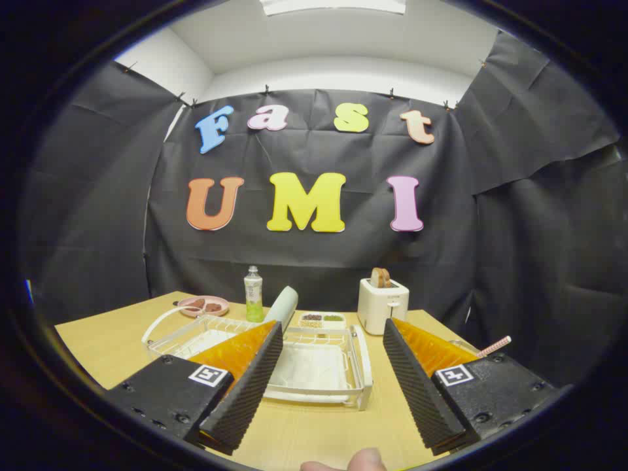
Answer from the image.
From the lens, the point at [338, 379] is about 0.31 meters away.
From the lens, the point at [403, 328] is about 0.12 meters away.
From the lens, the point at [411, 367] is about 0.07 meters away.
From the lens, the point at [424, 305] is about 0.86 meters away.
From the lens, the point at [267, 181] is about 0.93 meters away.
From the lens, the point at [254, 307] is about 0.65 meters away.
